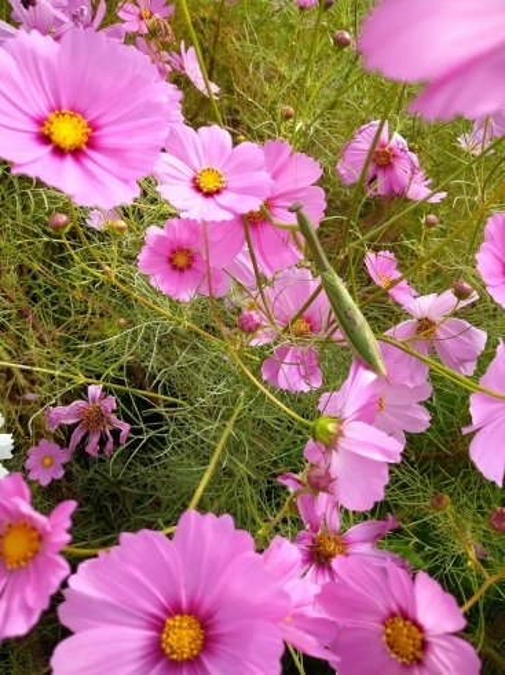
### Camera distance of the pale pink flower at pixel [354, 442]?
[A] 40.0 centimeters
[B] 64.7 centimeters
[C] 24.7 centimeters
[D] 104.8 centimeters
[A] 40.0 centimeters

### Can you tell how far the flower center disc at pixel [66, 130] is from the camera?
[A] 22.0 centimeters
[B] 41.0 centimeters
[B] 41.0 centimeters

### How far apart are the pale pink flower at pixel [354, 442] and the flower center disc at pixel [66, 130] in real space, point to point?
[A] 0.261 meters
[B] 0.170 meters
[B] 0.170 meters

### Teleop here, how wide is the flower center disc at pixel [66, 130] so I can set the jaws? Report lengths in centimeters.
1.5 centimeters

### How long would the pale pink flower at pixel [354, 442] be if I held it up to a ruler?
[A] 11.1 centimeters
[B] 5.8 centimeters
[B] 5.8 centimeters

